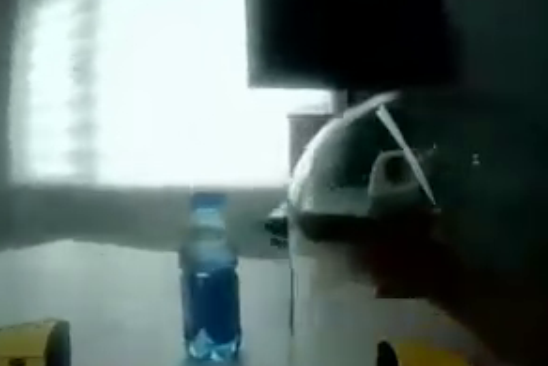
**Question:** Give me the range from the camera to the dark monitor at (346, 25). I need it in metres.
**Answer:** It's roughly 1.02 metres from the lens.

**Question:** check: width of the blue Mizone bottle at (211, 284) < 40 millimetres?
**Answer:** No

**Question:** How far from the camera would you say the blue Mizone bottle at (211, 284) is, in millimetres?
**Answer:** Around 441 millimetres.

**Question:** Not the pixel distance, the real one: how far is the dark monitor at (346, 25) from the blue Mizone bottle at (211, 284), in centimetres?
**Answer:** It comes to 85 centimetres.

